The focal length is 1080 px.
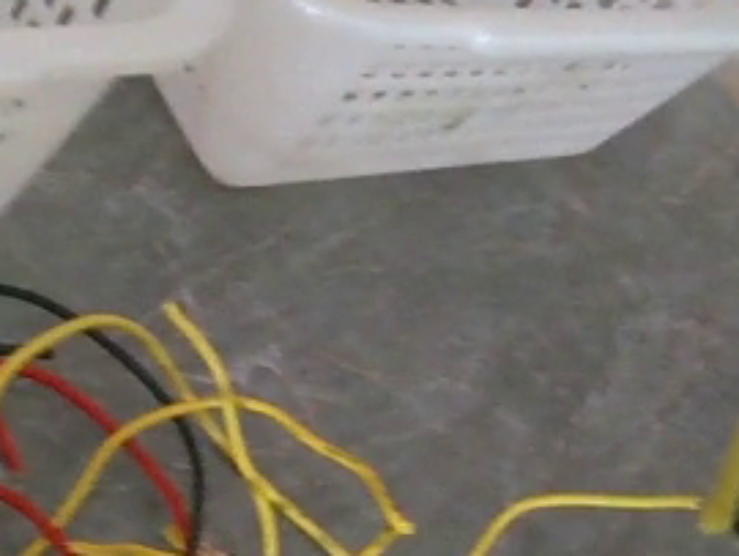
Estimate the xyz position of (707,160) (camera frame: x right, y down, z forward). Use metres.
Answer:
(0.157, -0.055, 0.530)

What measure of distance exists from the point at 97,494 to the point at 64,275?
2.90 inches

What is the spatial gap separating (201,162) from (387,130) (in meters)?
0.06

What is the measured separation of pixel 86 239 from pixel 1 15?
0.07m

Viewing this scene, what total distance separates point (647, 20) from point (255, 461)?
178 millimetres

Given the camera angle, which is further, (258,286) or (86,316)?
(258,286)

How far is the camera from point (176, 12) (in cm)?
24.3

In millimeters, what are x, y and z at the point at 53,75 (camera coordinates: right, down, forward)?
(-64, -41, 214)

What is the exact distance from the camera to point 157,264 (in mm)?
335

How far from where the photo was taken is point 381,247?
0.39 metres

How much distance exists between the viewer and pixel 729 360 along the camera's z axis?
436mm

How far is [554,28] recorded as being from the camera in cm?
31.3

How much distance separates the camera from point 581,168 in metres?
0.48

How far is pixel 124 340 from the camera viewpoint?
31.1 cm

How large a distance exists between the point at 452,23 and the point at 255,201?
0.365 ft

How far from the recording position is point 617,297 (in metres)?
0.43

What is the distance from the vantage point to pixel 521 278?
1.351 ft

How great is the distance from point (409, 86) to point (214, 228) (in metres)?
0.08

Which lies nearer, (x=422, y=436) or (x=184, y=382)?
(x=184, y=382)

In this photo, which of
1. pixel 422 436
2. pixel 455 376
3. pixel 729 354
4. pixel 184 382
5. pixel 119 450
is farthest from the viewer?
pixel 729 354

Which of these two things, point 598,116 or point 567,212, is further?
point 567,212

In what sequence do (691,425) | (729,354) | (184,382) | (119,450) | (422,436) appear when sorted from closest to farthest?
1. (119,450)
2. (184,382)
3. (422,436)
4. (691,425)
5. (729,354)

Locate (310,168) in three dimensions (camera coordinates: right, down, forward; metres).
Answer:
(-0.021, -0.037, 0.370)
